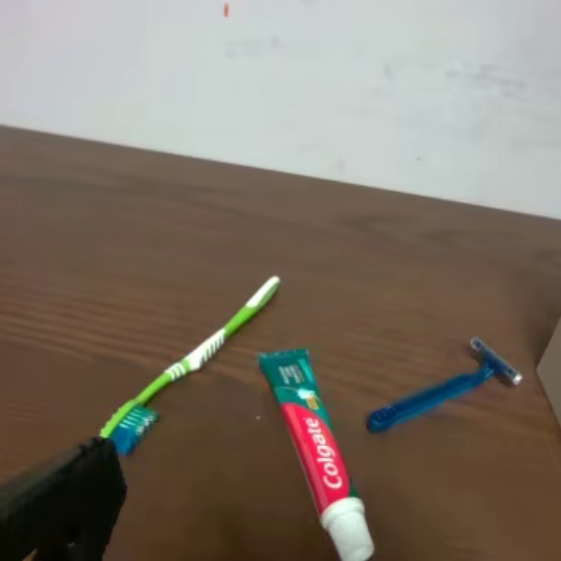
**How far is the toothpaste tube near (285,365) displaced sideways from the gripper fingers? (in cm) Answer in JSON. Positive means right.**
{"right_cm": -4.0}

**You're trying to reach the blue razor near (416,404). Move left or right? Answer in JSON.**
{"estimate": "right"}

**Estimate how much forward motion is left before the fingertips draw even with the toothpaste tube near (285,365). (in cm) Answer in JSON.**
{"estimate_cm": 19.6}

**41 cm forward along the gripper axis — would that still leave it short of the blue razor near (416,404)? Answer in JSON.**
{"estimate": false}

